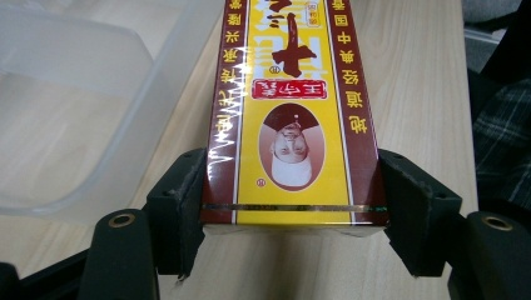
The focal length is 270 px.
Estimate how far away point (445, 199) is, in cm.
6.4
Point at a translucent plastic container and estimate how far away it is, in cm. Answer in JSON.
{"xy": [98, 56], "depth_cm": 14.5}
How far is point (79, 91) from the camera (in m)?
0.184
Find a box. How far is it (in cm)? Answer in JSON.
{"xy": [293, 176], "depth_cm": 7.7}
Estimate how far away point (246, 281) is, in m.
0.137
